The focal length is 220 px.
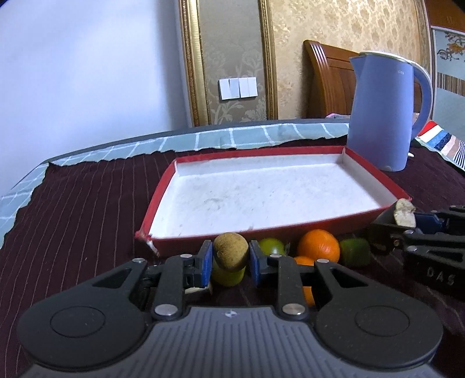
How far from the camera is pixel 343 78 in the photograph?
0.986 m

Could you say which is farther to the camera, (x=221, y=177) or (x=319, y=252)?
(x=221, y=177)

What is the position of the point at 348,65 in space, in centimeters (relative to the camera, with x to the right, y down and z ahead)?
(69.8, -75.4, 98.4)

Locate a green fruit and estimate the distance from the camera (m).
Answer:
(272, 246), 0.189 m

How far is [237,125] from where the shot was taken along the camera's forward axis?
615 millimetres

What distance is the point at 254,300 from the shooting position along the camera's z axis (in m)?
0.170

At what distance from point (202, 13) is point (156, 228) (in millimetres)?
872

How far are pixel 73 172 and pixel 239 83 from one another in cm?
72.9

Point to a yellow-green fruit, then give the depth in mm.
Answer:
(228, 277), 176 mm

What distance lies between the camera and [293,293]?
0.227ft

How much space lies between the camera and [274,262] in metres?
0.104

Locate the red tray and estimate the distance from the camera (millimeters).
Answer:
(290,230), 200 millimeters

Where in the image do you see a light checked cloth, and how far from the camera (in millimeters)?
(232,137), 551 millimeters

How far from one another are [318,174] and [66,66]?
1023 mm

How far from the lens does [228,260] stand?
137mm

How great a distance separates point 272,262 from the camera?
0.105m

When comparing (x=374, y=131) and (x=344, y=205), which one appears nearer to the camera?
(x=344, y=205)

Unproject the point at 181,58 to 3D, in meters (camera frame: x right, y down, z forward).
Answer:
(-0.198, -0.546, 0.741)

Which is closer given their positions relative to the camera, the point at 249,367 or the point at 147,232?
the point at 249,367

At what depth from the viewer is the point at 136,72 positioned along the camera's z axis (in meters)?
0.754

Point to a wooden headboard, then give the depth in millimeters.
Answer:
[328,75], 930 millimeters

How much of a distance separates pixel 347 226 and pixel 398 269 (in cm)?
8.0
